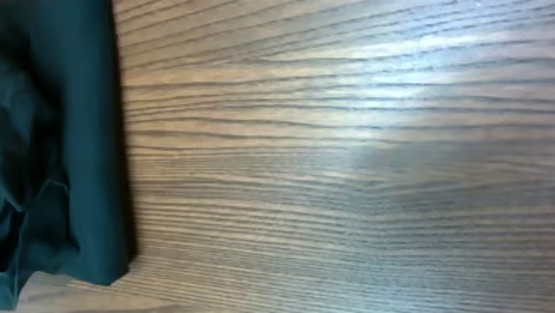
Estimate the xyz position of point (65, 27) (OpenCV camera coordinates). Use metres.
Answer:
(-0.142, -0.087, 0.294)

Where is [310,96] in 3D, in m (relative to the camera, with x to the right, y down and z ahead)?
(0.018, -0.033, 0.267)

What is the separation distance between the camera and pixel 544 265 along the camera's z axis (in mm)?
242

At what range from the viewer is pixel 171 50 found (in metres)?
0.290

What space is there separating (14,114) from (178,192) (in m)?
0.118

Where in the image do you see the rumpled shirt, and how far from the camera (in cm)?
(0, 185), 26.3 cm

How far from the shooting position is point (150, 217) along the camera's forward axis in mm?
314

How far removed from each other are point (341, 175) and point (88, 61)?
18.0 cm

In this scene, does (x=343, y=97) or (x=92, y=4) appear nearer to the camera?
(x=343, y=97)

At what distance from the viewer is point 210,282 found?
305 mm

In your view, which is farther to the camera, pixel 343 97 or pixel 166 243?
pixel 166 243

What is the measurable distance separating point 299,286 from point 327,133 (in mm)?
96

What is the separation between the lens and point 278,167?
278 mm

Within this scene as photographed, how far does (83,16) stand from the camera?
28.9 cm

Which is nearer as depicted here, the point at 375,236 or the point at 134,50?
the point at 375,236

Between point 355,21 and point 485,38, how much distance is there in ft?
0.202

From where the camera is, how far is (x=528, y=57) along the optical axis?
23.3cm

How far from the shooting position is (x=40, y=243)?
30.2 cm
